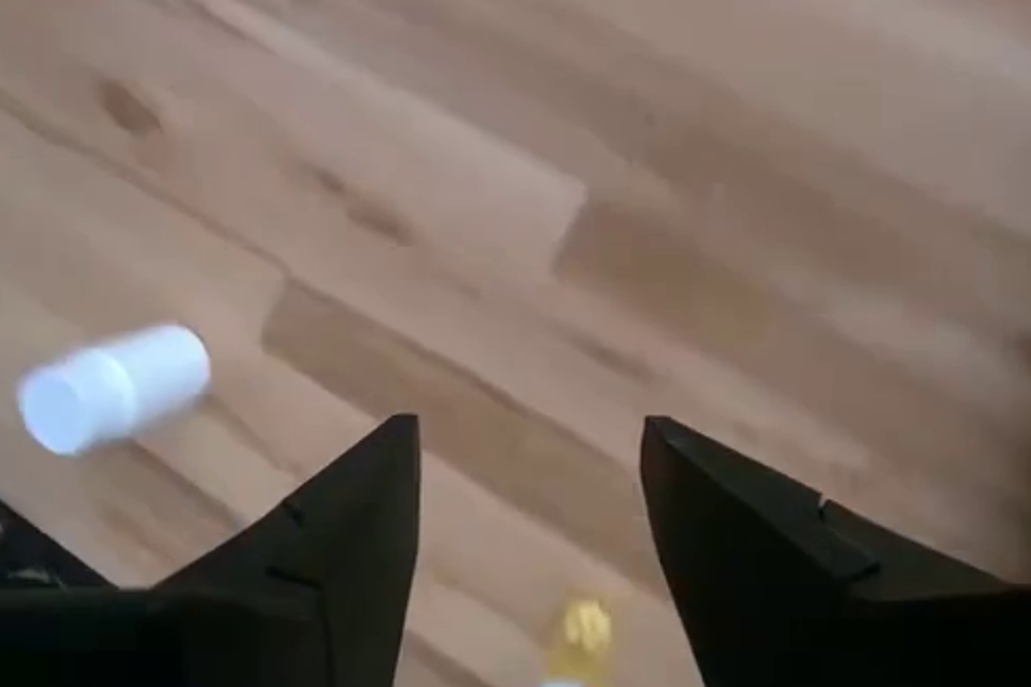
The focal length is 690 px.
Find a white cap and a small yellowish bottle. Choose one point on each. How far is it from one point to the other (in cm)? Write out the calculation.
White cap: pixel (95, 395), depth ≈ 26.1 cm
Small yellowish bottle: pixel (582, 641), depth ≈ 29.0 cm
Difference across the image ≈ 22.0 cm
Depth difference = 29.0 - 26.1 = 2.9 cm
Straight-line distance = √(difference across the image² + depth difference²) = √(22.0² + 2.9²) = 22.2 cm
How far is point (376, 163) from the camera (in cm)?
27.3
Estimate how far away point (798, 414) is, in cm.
24.6
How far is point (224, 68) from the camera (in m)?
0.284
